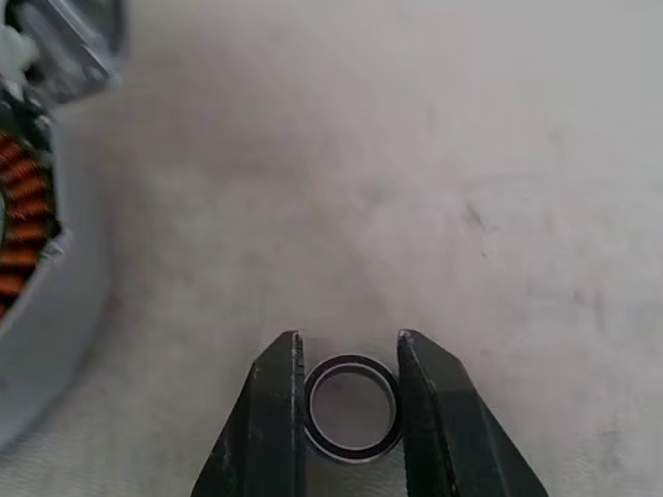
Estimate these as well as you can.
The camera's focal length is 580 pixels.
- Can you see whether point (321, 420) or point (511, 332) is farther from the camera?
- Point (511, 332)
- what is distance of point (57, 319) to the camera
- 9.8 cm
- How far is point (499, 348) from me, looking through this camera?
- 11.4 cm
- Along the viewing direction, how far away is point (161, 434)?
- 10.3 cm
- what is distance of point (38, 94) to the camera
- 11.0 cm
- Check: point (483, 233) nearer than 20 cm to camera? Write 1 for yes and 0 for no.
- 1
